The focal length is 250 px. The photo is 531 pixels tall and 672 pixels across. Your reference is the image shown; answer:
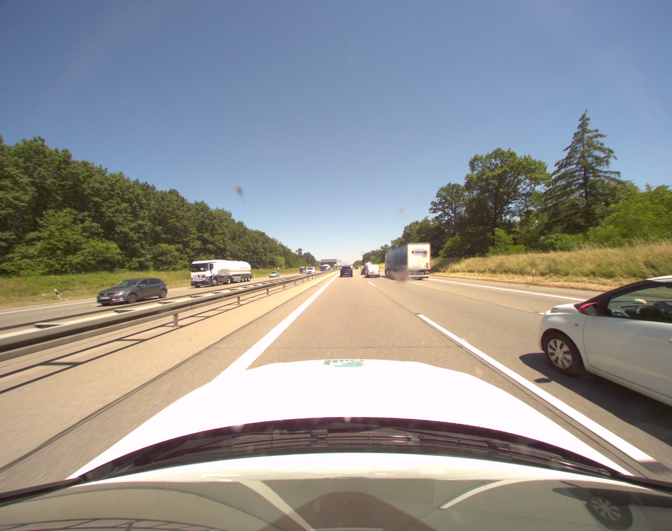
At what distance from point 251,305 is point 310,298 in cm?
303

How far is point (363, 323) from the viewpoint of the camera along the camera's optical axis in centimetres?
677

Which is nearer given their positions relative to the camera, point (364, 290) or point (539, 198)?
point (364, 290)

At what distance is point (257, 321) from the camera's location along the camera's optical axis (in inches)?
283

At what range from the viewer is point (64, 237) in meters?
30.5

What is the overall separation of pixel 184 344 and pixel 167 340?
72 centimetres

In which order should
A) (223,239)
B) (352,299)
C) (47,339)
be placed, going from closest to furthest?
(47,339) < (352,299) < (223,239)

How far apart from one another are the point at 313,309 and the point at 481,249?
4353 cm

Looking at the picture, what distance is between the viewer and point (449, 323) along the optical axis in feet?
21.7

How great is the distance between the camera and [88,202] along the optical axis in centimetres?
3666

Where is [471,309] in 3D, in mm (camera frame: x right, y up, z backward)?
(4506, -1555, -8630)

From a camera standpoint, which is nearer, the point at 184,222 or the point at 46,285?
the point at 46,285

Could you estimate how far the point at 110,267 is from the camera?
38.3m

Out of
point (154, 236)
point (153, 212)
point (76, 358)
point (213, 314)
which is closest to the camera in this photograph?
point (76, 358)

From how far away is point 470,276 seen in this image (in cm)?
2962

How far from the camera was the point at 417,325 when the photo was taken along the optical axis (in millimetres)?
6461

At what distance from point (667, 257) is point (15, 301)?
136 feet

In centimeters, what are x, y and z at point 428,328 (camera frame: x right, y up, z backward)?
(214, -155, -610)

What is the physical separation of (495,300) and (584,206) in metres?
23.9

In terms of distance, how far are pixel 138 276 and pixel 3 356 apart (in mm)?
36477

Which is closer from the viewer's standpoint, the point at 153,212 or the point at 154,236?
the point at 153,212

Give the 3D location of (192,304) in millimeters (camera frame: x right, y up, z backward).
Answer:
(-4155, -1108, -7035)

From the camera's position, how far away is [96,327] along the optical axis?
14.2 ft
